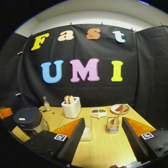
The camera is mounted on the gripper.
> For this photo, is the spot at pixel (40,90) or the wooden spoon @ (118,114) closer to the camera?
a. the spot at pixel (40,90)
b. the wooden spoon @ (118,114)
b
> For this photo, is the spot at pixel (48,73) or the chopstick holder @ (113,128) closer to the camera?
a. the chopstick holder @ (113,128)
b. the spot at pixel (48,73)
a
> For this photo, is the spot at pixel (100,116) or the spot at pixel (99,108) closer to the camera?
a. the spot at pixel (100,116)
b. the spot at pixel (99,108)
a
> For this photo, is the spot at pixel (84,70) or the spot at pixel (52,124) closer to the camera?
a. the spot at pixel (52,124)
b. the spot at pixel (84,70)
a
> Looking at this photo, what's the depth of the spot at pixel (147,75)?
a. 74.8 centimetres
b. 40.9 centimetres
a
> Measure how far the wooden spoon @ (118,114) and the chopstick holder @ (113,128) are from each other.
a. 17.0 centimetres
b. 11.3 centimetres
b
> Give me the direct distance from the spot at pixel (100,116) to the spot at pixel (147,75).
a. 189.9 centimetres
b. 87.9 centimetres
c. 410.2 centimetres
b
